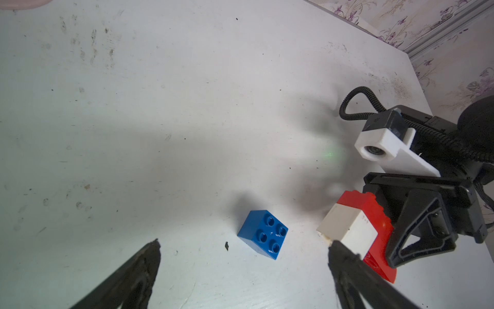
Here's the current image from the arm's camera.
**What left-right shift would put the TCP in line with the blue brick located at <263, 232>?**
right: 0.7 inches

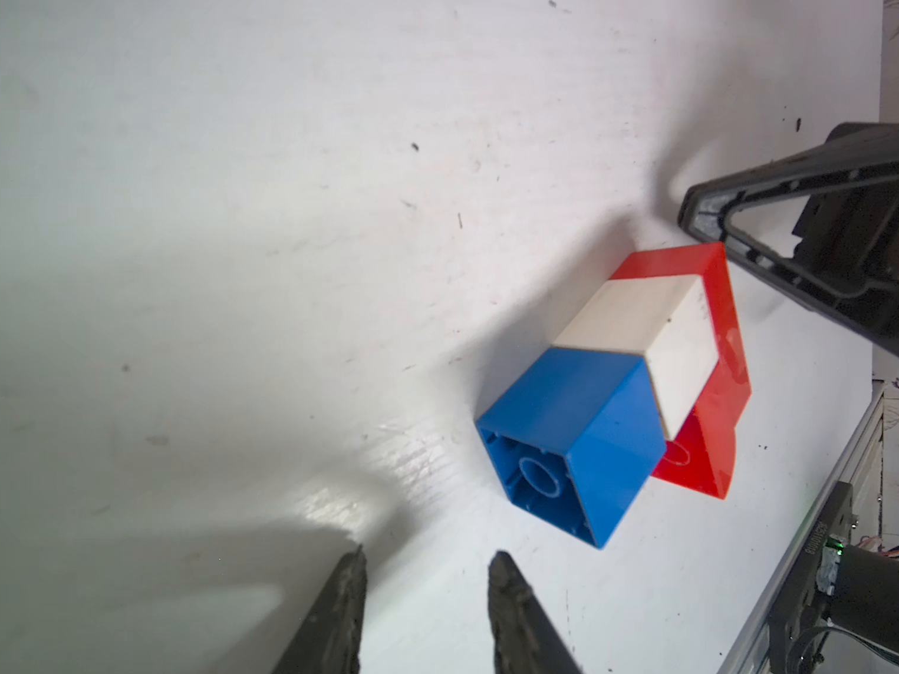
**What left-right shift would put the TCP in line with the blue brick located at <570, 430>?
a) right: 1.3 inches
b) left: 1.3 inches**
a

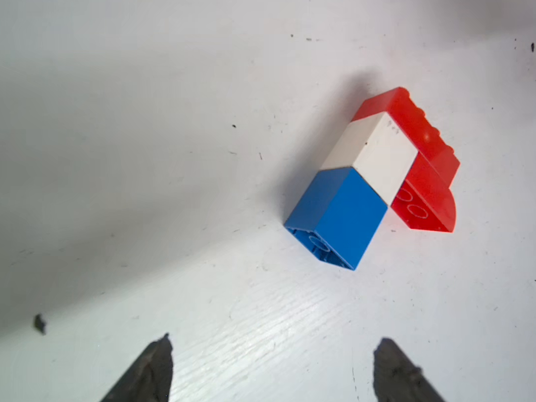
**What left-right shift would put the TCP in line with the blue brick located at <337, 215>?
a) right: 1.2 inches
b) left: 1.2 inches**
a

